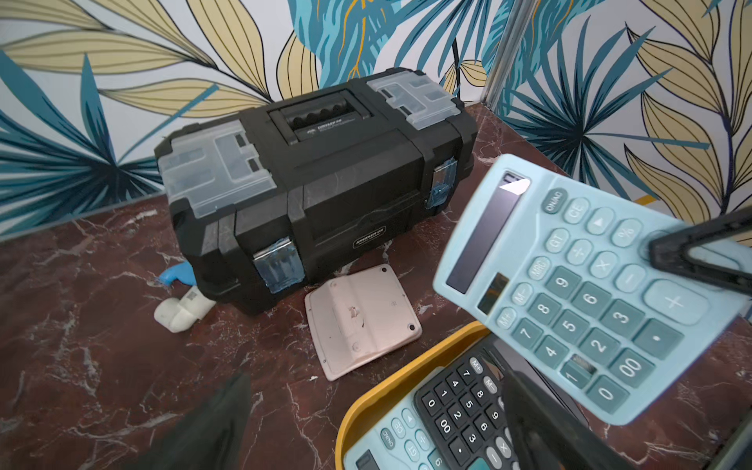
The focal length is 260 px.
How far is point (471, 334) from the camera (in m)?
0.333
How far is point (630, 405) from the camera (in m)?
0.159
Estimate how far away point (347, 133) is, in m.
0.336
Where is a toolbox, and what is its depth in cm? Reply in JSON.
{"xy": [296, 181], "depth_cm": 28.5}
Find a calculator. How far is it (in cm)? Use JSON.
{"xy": [544, 266], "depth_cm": 18.6}
